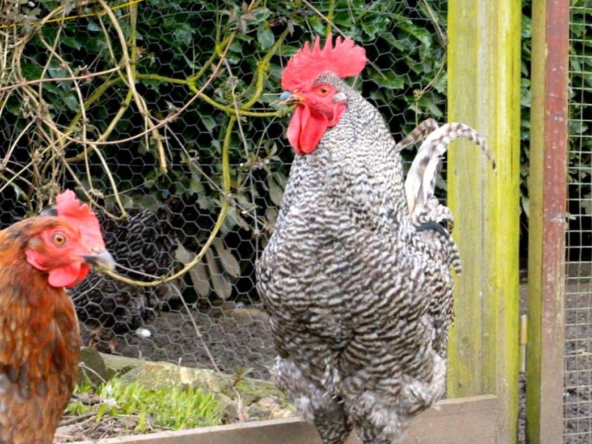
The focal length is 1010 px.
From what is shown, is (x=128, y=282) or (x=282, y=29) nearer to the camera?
(x=128, y=282)

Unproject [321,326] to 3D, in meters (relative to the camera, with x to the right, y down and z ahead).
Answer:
(0.08, 0.33, 3.21)

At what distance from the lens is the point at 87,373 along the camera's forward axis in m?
4.40

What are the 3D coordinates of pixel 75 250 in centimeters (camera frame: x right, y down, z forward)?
(-54, 7, 257)

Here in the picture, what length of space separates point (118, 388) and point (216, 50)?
147cm

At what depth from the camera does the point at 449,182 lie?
3.93m

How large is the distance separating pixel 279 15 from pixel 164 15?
58 centimetres

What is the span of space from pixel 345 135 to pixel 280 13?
1.70 meters

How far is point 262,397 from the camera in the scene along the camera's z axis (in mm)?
4300

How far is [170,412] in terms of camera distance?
3828 millimetres

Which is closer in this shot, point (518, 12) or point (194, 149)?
point (518, 12)

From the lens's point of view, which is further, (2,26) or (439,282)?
(2,26)

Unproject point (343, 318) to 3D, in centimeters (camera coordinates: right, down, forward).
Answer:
(15, 30, 318)

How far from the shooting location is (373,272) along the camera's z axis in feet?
10.4

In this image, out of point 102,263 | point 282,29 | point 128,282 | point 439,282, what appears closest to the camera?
point 102,263

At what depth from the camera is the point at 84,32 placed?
516 cm

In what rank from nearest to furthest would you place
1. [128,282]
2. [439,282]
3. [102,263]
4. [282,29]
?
[102,263] < [439,282] < [128,282] < [282,29]

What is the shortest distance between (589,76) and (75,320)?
11.8ft

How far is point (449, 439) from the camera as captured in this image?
3.82 m

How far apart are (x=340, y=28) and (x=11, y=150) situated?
5.32ft

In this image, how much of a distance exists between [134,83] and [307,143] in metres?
1.55

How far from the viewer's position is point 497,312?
3835 millimetres

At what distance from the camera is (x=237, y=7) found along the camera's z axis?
4.36 meters
